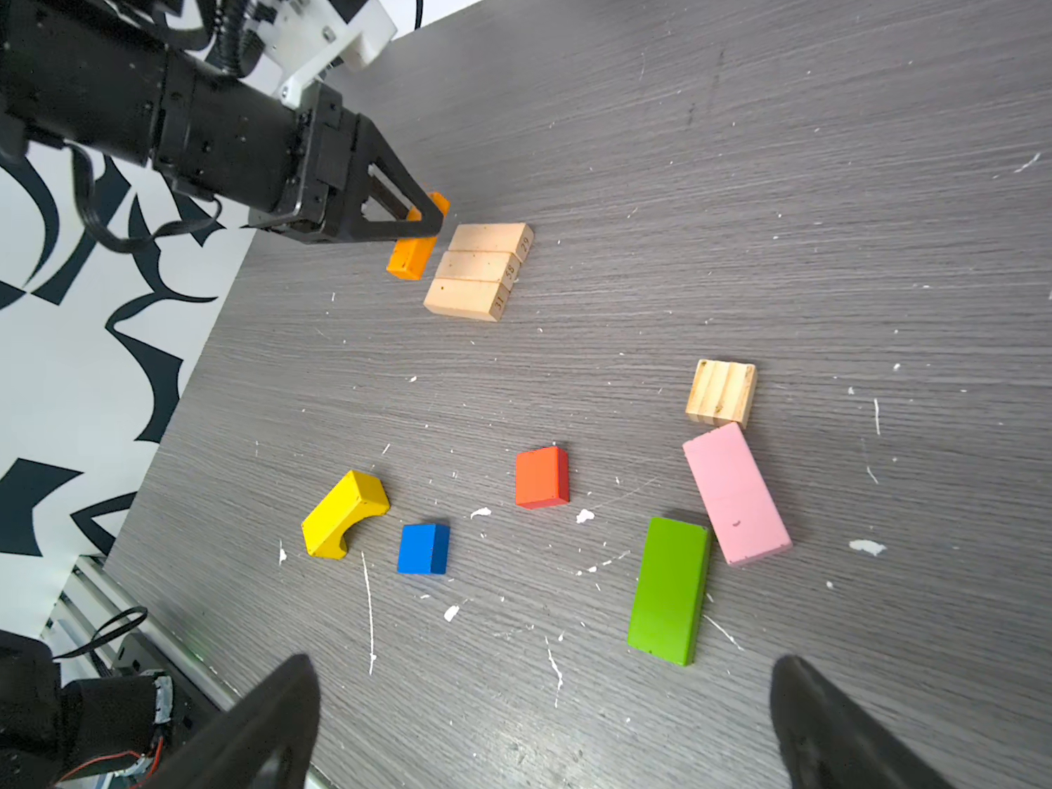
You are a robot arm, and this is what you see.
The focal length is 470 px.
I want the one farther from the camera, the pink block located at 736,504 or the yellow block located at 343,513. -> the yellow block
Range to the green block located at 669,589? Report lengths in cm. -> approx. 22.5 centimetres
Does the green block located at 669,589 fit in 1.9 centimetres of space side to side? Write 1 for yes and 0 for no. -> 0
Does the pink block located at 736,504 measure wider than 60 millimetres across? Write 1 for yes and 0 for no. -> 0
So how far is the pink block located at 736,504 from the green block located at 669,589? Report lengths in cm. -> approx. 4.9 centimetres
